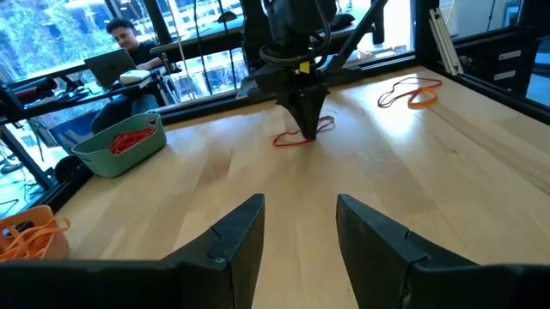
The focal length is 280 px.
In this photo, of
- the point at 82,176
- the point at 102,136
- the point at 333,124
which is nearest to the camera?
the point at 333,124

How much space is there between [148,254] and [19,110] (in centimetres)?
207.9

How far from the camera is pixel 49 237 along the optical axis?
1.022 feet

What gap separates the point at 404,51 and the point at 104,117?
2.190 metres

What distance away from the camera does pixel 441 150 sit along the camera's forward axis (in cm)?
33.9

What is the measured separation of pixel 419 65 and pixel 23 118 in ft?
7.365

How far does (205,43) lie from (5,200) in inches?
108.76

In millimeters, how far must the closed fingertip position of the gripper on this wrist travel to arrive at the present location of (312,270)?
154

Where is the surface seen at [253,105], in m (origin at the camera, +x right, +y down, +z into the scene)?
(-0.054, -0.120, 0.640)

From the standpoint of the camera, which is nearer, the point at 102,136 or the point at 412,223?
the point at 412,223

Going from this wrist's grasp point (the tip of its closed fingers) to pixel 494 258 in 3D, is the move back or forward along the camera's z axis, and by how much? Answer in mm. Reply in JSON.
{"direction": "forward", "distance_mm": 102}

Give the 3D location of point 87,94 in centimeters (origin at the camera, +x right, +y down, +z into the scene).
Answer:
(-127.1, -41.8, 184.1)

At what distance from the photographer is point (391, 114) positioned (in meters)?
0.449

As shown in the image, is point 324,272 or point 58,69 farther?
point 58,69

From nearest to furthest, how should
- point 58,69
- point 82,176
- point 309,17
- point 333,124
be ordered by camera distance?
1. point 309,17
2. point 333,124
3. point 82,176
4. point 58,69

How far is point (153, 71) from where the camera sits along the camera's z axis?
75.60 inches

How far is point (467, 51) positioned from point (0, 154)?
399.8 cm

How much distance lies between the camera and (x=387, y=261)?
68 millimetres

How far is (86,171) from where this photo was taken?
1.680 ft

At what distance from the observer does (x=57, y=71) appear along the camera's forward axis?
7.080 ft

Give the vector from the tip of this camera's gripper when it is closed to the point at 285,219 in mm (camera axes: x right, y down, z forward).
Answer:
(-1, 48, 193)

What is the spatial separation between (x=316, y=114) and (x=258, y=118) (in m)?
0.176

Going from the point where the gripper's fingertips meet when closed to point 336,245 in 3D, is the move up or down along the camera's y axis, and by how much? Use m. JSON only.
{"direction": "down", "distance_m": 0.063}

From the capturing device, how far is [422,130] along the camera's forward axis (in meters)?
0.389

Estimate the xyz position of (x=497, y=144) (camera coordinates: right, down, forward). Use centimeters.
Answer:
(25.8, -1.5, 32.4)

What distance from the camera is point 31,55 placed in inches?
109.45

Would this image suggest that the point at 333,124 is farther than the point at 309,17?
Yes
